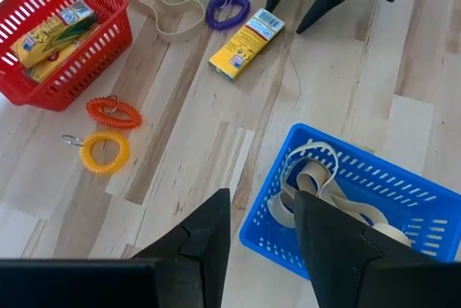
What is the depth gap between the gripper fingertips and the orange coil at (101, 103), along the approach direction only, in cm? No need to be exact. 22 cm from the fingertips.
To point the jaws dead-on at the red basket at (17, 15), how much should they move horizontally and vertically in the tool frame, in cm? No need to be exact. Move the gripper 26 cm left and 10 cm up.
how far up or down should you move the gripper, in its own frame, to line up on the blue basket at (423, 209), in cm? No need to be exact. The gripper should go 7 cm down.
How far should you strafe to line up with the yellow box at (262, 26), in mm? I'd say 21 mm right.
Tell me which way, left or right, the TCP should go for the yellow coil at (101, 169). Left, judging by the image.
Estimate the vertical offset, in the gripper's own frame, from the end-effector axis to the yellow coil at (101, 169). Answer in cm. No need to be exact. The gripper should go 6 cm down.
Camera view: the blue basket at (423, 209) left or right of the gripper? My answer: right.
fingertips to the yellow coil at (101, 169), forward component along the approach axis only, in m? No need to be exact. 0.17 m more.
